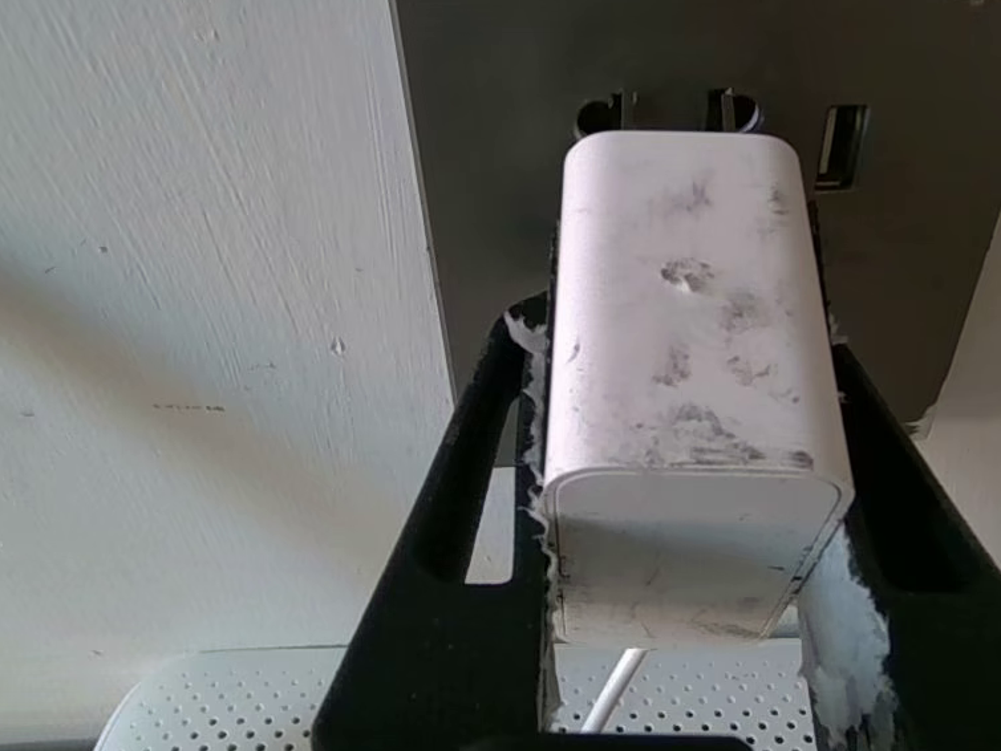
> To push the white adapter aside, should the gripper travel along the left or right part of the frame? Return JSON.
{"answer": "right"}
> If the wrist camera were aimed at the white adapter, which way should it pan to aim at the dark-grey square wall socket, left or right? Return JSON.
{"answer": "right"}
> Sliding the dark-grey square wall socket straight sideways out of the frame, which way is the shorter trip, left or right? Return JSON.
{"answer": "right"}
